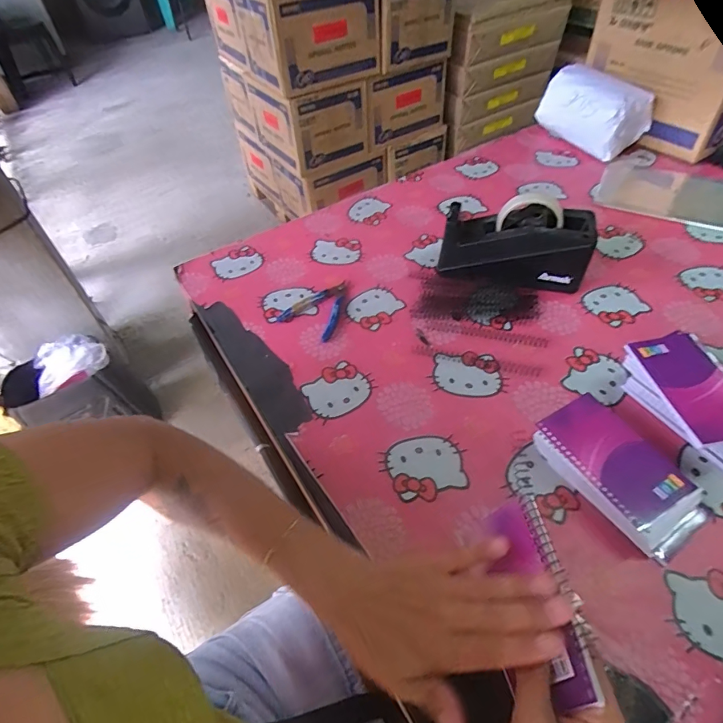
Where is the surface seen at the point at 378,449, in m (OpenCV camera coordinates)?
(0.019, 0.097, 0.493)

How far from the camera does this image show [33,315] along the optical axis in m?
1.340

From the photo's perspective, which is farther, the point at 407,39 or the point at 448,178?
the point at 407,39

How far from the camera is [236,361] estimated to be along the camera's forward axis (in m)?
0.601

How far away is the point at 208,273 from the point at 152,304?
153.6cm

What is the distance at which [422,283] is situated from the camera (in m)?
0.670

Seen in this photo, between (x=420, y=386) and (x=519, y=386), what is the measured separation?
0.391 feet

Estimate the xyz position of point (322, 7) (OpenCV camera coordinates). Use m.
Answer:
(-0.145, -1.311, 1.647)

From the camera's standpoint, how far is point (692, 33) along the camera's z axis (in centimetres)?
78.6

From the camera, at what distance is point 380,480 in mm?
469

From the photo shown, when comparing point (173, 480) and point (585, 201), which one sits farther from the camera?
point (585, 201)

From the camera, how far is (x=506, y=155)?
3.076 ft

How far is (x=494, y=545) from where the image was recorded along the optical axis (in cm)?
32.8

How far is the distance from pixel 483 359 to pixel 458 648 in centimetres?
34.2

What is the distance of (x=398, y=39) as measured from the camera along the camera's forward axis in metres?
1.854

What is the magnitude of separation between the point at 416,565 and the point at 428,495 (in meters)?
0.116

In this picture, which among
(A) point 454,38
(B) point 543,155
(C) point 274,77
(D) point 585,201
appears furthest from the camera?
(A) point 454,38

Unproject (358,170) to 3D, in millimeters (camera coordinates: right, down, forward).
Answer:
(-15, -907, 2115)

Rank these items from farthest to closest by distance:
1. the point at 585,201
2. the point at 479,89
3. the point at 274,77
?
the point at 479,89 > the point at 274,77 > the point at 585,201

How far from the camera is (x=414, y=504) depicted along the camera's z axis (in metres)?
0.451

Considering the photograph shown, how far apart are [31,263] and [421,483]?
1.325 meters

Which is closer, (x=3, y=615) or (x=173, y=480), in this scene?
(x=3, y=615)

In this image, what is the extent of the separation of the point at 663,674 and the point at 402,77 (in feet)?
7.268
